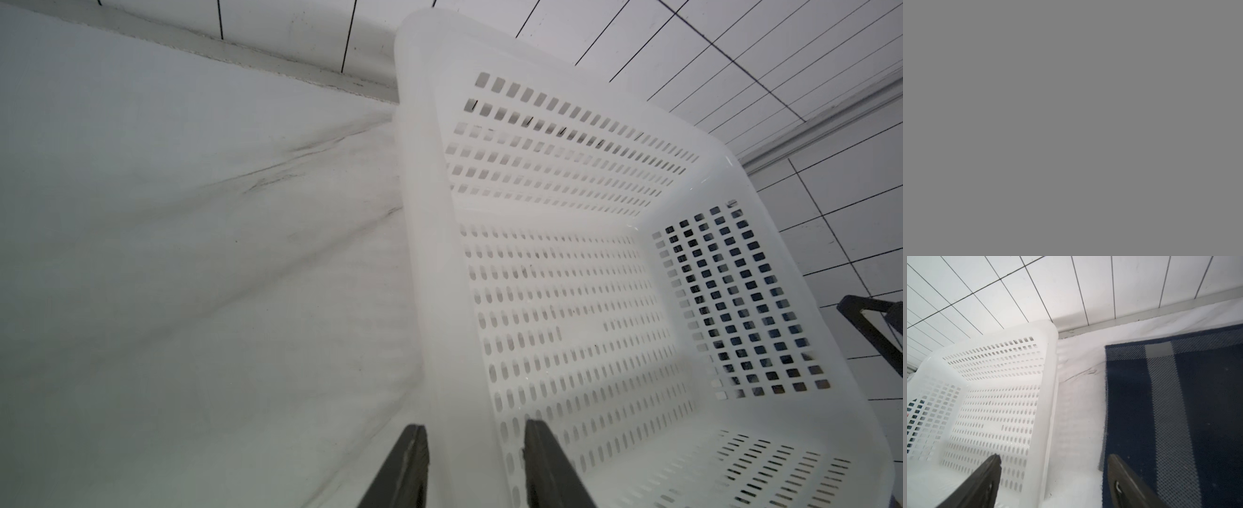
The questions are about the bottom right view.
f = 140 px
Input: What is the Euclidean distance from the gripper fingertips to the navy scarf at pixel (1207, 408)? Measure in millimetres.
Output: About 178 millimetres.
